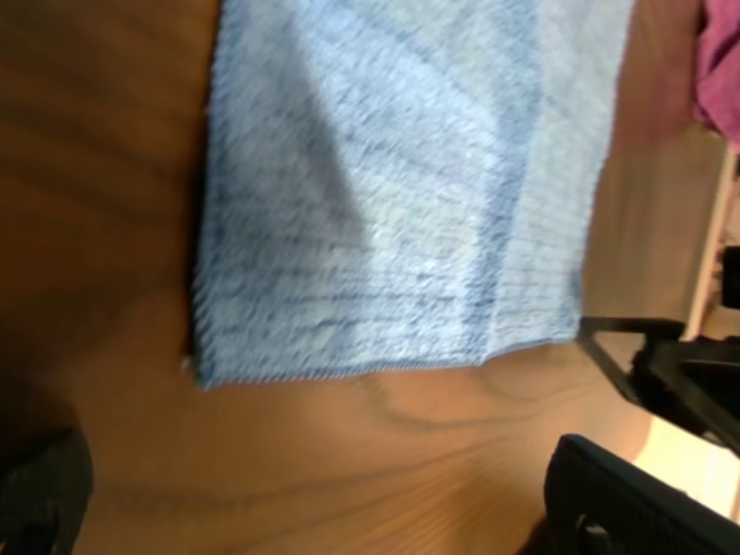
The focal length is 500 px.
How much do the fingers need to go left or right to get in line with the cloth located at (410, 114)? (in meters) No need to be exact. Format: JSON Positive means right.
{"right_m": 0.03}
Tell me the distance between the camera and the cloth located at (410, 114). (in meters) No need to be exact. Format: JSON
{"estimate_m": 0.16}
